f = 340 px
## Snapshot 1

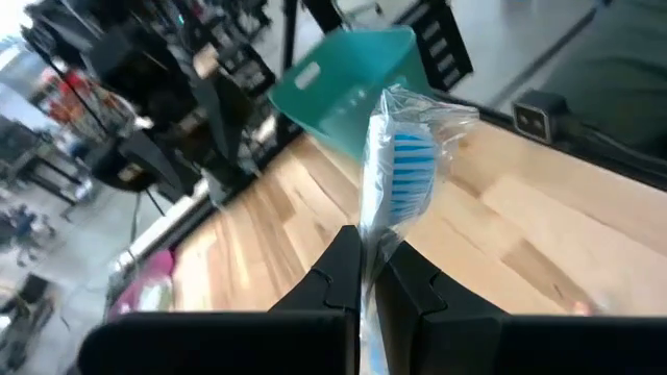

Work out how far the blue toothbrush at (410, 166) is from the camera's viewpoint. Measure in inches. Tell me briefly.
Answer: The depth of the blue toothbrush at (410, 166) is 3.3 inches.
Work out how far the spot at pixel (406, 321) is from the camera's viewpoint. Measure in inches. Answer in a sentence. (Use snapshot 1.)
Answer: The distance between the lens and the spot at pixel (406, 321) is 2.6 inches.
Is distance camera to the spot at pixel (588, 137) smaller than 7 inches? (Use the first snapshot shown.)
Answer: no
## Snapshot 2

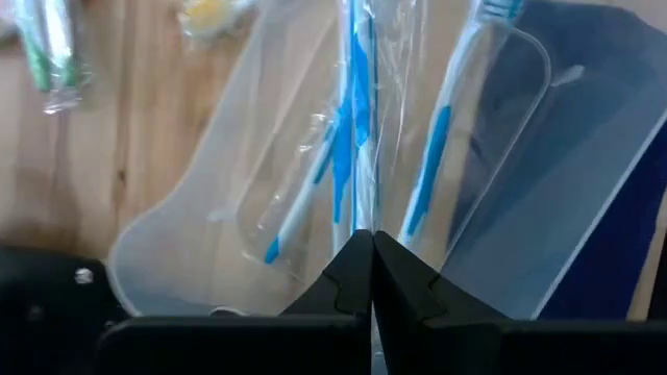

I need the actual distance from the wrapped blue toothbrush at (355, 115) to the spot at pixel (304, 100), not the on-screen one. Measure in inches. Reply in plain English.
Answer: Straight-line distance, the wrapped blue toothbrush at (355, 115) to the spot at pixel (304, 100): 1.2 inches.
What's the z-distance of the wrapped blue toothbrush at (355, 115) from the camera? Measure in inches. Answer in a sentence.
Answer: The z-distance from the camera to the wrapped blue toothbrush at (355, 115) is 7.4 inches.
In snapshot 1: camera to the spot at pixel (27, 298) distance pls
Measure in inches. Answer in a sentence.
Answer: The scene depth at the spot at pixel (27, 298) is 140.8 inches.
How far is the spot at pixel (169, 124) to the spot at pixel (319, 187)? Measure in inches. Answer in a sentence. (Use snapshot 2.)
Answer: The estimated distance from the spot at pixel (319, 187) to the spot at pixel (169, 124) is 3.9 inches.
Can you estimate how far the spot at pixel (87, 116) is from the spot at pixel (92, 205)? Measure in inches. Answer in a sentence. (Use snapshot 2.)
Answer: The distance of the spot at pixel (92, 205) from the spot at pixel (87, 116) is about 2.2 inches.
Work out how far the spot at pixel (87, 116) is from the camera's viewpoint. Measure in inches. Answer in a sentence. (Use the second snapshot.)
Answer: Relative to the camera, the spot at pixel (87, 116) sits at a depth of 8.2 inches.
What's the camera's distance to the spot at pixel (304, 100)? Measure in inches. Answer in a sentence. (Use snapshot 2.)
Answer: The spot at pixel (304, 100) lies at roughly 7.6 inches from the camera.
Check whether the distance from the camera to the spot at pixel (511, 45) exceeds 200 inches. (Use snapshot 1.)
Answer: no
